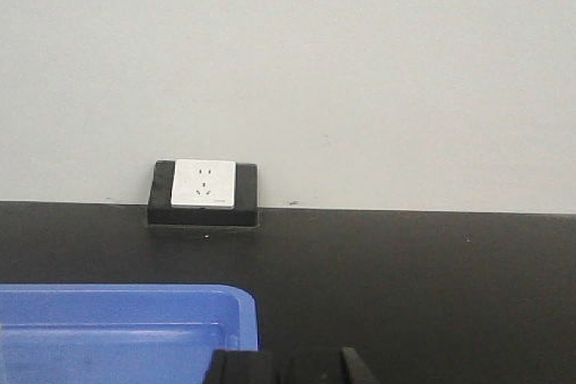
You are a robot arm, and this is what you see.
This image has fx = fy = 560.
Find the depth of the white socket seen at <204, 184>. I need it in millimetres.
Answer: The depth is 781 mm.
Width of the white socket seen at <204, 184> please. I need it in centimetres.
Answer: About 8.8 cm.
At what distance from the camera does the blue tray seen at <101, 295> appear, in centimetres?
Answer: Maybe 49.9 cm.
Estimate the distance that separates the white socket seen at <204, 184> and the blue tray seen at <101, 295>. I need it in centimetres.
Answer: Best guess: 31.5 cm.
